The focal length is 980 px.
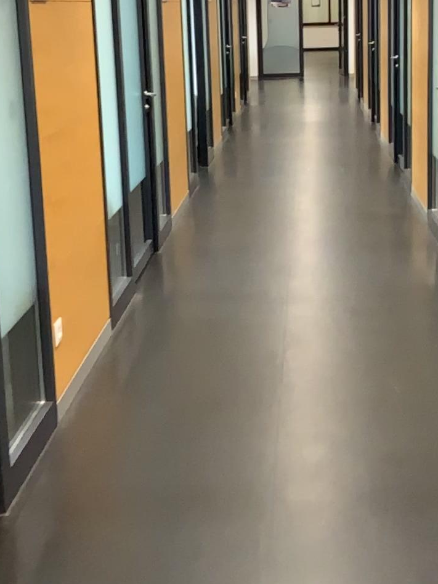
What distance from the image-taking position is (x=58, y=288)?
4130mm

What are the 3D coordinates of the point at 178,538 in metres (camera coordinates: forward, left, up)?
(3.00, 0.11, -0.71)

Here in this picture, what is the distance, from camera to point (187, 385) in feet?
13.5

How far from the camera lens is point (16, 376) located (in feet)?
12.0

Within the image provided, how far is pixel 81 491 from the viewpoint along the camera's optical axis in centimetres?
331

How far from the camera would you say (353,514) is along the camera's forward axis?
10.1ft

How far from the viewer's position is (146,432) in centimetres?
372

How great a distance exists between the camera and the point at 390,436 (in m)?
3.57

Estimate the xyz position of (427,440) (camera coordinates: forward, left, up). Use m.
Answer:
(3.52, -0.74, -0.52)

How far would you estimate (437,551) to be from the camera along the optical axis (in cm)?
285

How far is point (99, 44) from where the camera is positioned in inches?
176
